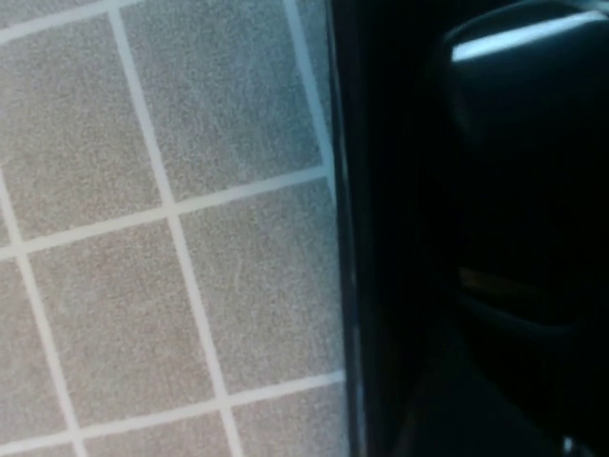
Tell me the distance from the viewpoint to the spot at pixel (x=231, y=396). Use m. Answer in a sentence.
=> The camera sees the spot at pixel (x=231, y=396) at a depth of 0.141 m.
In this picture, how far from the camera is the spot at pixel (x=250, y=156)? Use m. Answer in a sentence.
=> The camera sees the spot at pixel (x=250, y=156) at a depth of 0.135 m.
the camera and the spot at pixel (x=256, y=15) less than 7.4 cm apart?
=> no
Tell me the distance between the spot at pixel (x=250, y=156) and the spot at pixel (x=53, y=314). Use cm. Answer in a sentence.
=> Measured in 3D, the distance from the spot at pixel (x=250, y=156) to the spot at pixel (x=53, y=314) is 6.3 cm.
